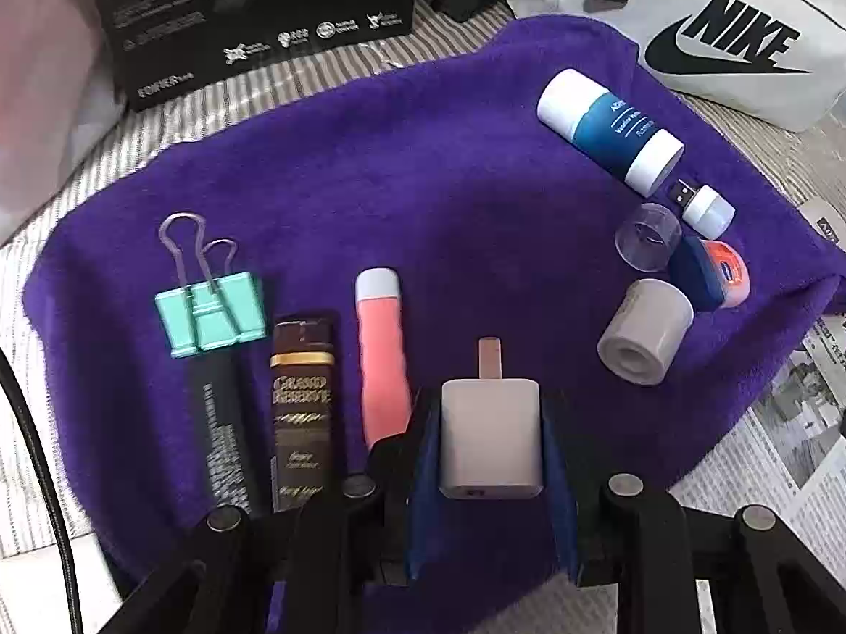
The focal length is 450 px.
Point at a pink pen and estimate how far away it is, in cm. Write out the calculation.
Position in the image: (377, 286)
Edges: (361, 359), (404, 355)
Span in the image = √((404 - 361)² + (359 - 355)²) = 43 px
Real span ≈ 1.5 cm
Distance = focal length × real span / span in the image = 450 × 1.5 / 43 = 15.7 cm
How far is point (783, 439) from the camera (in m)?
0.171
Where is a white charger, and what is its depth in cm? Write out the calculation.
Position in the image: (489, 417)
Edges: (441, 418), (539, 418)
Span in the image = 539 - 441 = 98 px
Real span ≈ 2.4 cm
Distance = focal length × real span / span in the image = 450 × 2.4 / 98 = 11.0 cm
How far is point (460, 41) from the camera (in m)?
0.290
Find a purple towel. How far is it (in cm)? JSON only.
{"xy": [433, 172], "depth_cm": 21.0}
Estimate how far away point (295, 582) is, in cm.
5.2
